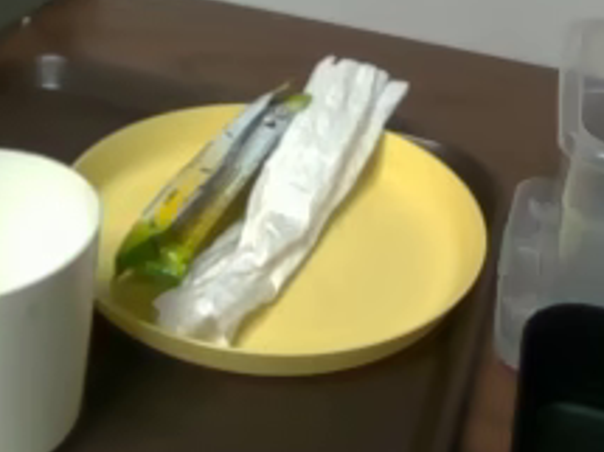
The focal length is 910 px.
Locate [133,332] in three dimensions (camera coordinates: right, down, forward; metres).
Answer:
(-0.061, 0.038, 0.343)

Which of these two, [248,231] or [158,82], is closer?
[248,231]

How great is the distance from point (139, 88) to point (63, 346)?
0.852 ft

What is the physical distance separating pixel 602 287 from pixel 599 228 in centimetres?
3.1

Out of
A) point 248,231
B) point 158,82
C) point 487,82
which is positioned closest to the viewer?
point 248,231

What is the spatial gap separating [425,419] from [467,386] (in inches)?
0.97

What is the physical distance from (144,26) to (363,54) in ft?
0.47

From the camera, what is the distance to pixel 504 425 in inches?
13.08

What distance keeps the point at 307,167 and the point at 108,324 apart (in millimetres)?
112

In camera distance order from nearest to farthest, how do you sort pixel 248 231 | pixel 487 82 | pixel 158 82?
1. pixel 248 231
2. pixel 158 82
3. pixel 487 82

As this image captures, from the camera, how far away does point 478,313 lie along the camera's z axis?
0.38 metres

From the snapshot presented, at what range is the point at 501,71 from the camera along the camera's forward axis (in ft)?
1.92

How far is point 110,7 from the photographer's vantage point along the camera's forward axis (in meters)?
0.62

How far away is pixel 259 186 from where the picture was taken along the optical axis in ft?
1.32

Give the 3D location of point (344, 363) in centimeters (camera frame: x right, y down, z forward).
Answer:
(1.6, 5.0, 34.3)

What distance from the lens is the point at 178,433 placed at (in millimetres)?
321

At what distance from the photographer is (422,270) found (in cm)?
39.4

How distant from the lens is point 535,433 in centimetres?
33.2

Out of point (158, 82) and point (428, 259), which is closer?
point (428, 259)

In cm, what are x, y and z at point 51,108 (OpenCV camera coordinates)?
(-13.4, -6.4, 49.7)

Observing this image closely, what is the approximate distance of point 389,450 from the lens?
1.050 ft

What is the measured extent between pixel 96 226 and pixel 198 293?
8.6cm
